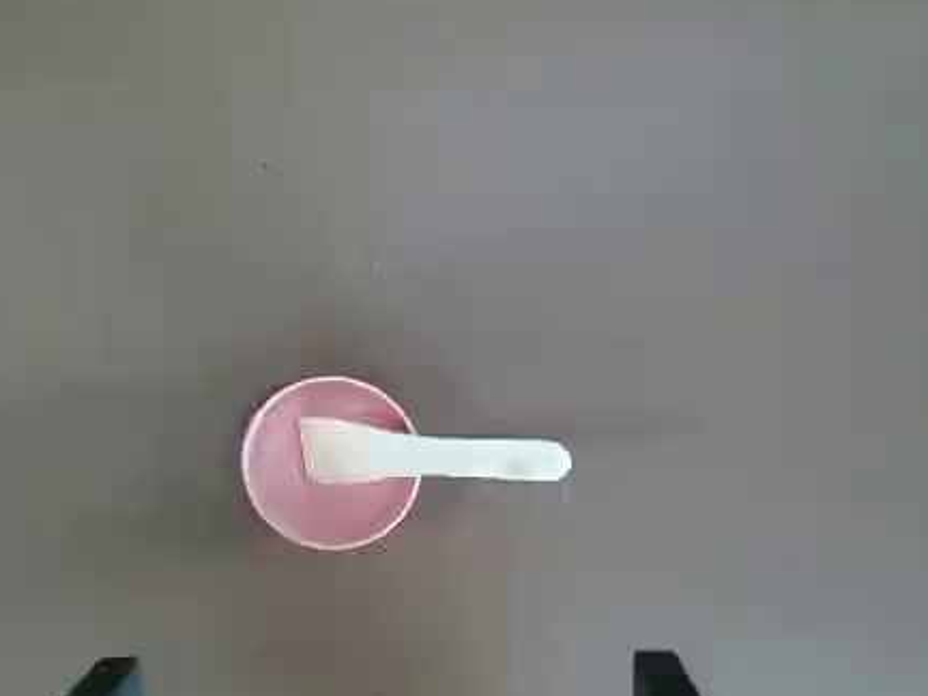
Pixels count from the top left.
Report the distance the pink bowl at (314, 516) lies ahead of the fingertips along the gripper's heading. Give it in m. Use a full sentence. The pink bowl at (314, 516) lies ahead of the gripper tips, along the gripper axis, by 0.416 meters.
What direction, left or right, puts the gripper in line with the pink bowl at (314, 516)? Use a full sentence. The pink bowl at (314, 516) is positioned to the gripper's left.
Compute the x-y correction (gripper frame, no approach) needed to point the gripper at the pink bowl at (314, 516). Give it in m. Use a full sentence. To center the pink bowl at (314, 516) on the tool axis, the gripper moves 0.081 meters to the left and 0.097 meters down.
